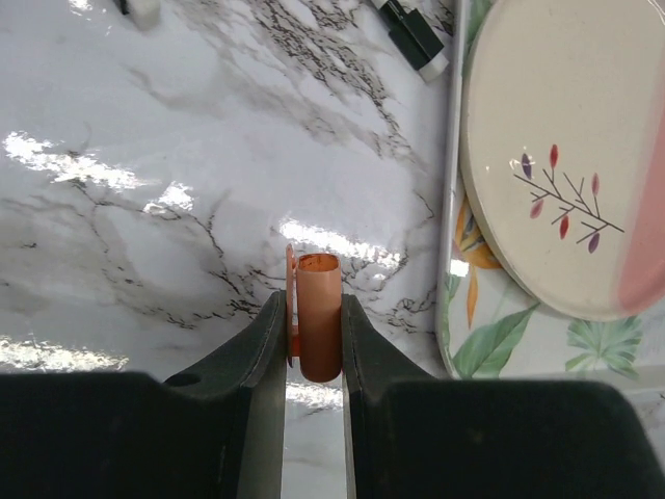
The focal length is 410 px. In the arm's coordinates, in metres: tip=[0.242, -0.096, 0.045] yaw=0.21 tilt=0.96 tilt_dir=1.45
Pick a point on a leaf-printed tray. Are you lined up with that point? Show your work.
Leaf-printed tray: pixel (497, 333)
Going straight down, the gripper lands at: (291, 298)
Gap right in the picture ~ 0.117 m
Gap up in the picture ~ -0.024 m
Picture right, in the arm's axes = (cos(yaw), sin(yaw)) = (cos(0.21), sin(0.21)) = (0.978, 0.208)
Picture up, in the arm's axes = (-sin(yaw), cos(yaw)) = (-0.208, 0.978)
Move = gap right * picture right + gap up * picture up = 0.117 * (0.978, 0.208) + (-0.024) * (-0.208, 0.978) = (0.119, 0.001) m
New position = tip + move = (0.242, -0.096) + (0.119, 0.001) = (0.361, -0.095) m
Distance to move = sqrt(0.119**2 + 0.001**2) = 0.119 m
Lined up (within 0.02 m)? 0.119 >= 0.02, so no
